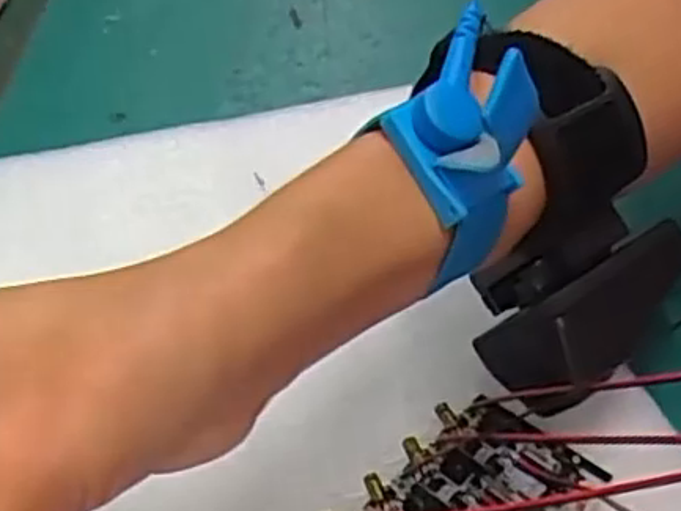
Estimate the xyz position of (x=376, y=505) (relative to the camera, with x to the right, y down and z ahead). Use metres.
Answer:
(0.009, 0.064, 0.251)

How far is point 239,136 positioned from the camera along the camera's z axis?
0.379 meters

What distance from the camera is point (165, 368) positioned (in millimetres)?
172

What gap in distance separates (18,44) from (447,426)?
0.308m

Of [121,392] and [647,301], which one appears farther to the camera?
[647,301]

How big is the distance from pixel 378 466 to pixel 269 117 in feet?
0.575

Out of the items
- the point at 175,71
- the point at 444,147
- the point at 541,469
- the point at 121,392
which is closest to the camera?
the point at 121,392

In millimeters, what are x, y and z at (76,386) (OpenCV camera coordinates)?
(-46, 23, 165)

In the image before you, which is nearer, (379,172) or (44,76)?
(379,172)

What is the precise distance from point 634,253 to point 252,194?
0.145 metres

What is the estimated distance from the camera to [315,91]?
0.426m

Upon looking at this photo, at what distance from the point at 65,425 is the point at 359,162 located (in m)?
0.094

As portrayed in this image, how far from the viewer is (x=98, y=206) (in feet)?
1.142

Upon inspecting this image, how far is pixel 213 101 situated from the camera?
0.418 metres

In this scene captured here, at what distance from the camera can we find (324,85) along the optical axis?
16.79 inches

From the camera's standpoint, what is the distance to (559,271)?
263 millimetres

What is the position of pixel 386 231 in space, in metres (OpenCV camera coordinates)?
(0.010, -0.005, 0.213)

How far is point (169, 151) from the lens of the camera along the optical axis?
0.371 meters

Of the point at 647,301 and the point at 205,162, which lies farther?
the point at 205,162

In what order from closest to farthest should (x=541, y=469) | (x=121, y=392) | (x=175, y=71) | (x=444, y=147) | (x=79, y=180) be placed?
(x=121, y=392), (x=444, y=147), (x=541, y=469), (x=79, y=180), (x=175, y=71)

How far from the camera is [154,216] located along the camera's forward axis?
0.343m

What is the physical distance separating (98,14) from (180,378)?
0.350 meters

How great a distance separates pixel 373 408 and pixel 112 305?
11.4cm
